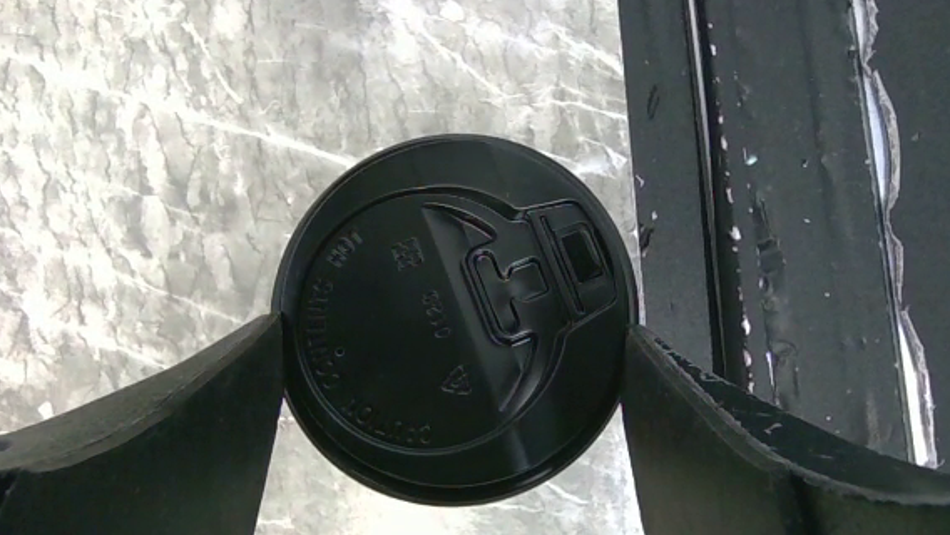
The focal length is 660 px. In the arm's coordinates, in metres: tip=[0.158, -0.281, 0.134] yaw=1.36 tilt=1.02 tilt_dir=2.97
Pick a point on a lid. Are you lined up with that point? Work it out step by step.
Lid: pixel (457, 300)
Spot straight below the gripper: (456, 339)
Error right in the picture ≈ 0.001 m
Error up in the picture ≈ 0.009 m
Picture right, in the arm's axes = (cos(yaw), sin(yaw)) = (cos(1.36), sin(1.36)) = (0.209, 0.978)
Picture up, in the arm's axes = (-sin(yaw), cos(yaw)) = (-0.978, 0.209)
Move = error right × picture right + error up × picture up = 0.001 × (0.209, 0.978) + 0.009 × (-0.978, 0.209) = (-0.009, 0.003) m
Goal = tip + move = (0.158, -0.281) + (-0.009, 0.003) = (0.149, -0.278) m
Distance to move = √((-0.009)² + 0.003²) = 0.009 m
Lined up (within 0.02 m)? 0.009 < 0.02, so yes
